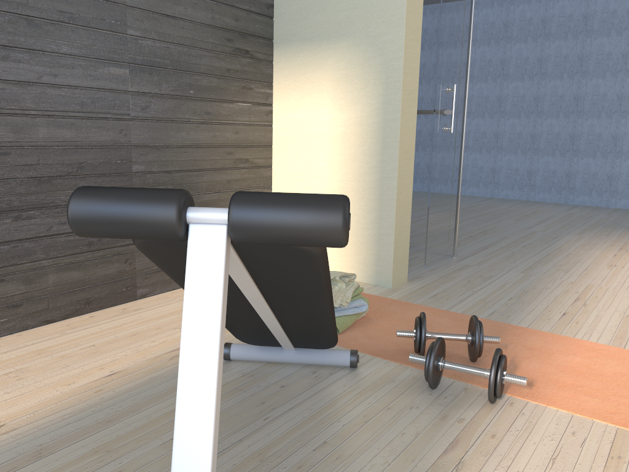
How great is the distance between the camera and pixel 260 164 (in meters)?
3.35

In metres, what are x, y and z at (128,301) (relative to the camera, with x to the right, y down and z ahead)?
(-0.92, 0.32, 2.68)

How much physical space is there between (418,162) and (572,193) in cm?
426

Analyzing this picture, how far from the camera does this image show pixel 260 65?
3.24m

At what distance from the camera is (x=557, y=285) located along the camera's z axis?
10.5ft

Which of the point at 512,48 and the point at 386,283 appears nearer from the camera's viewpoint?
the point at 386,283

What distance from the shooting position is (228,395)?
177cm

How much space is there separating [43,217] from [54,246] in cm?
14

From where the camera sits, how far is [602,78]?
6900 mm

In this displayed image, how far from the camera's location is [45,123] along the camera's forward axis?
2240mm

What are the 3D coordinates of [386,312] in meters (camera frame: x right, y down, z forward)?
(0.35, 0.37, 2.63)

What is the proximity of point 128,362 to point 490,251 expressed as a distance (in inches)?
117

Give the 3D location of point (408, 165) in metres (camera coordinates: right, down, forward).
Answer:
(0.53, -0.39, 3.04)

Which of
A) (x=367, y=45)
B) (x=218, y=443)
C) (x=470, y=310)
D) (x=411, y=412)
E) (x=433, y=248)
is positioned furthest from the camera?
(x=433, y=248)

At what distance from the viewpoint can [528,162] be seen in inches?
298

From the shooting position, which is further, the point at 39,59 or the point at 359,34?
the point at 359,34

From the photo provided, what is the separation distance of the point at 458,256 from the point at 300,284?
2970 millimetres

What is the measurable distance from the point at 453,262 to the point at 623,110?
4581mm

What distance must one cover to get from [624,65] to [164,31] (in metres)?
6.23

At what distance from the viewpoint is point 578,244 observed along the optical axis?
446 centimetres

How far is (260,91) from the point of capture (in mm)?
3268

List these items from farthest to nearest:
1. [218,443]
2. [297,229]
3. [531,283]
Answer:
[531,283] → [218,443] → [297,229]

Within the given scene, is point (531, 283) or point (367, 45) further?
point (531, 283)
